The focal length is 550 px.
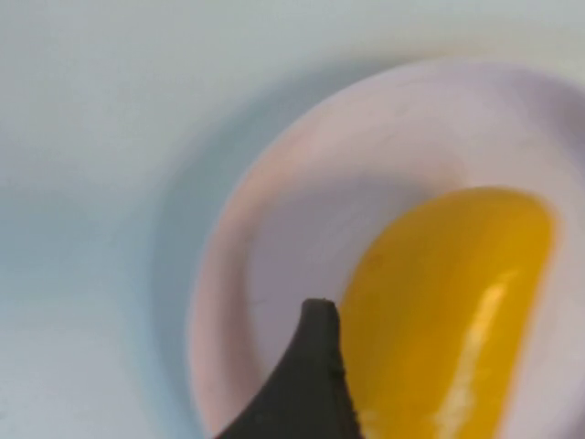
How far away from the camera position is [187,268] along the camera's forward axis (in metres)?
0.228

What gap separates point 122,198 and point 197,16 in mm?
78

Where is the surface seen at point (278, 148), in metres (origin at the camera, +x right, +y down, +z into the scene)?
(-0.004, -0.031, 0.206)

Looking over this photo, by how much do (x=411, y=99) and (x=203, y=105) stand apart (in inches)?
3.19

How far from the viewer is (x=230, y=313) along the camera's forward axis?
22.0 cm

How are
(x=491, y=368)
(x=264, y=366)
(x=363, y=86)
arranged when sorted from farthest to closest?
1. (x=264, y=366)
2. (x=363, y=86)
3. (x=491, y=368)

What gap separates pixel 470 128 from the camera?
210 mm

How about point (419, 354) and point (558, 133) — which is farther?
point (558, 133)

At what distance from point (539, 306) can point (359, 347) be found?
0.287ft

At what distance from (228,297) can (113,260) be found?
2.01 inches

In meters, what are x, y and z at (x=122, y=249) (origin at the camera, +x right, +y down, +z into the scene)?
(-0.069, 0.007, 0.228)

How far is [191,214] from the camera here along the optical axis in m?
0.226

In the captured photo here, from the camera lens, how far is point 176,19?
219 millimetres

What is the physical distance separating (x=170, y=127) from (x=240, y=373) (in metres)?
0.103

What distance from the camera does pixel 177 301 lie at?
0.750ft

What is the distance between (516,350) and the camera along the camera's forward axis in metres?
0.166

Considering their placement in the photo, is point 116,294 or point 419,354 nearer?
point 419,354

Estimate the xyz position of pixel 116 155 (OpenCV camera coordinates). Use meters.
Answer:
(-0.070, -0.031, 0.225)

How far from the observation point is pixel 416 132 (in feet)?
0.693

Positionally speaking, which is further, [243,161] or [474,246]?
[243,161]

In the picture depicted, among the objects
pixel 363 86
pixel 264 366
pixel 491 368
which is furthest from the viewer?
pixel 264 366

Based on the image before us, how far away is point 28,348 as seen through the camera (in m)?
0.233

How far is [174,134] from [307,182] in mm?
57
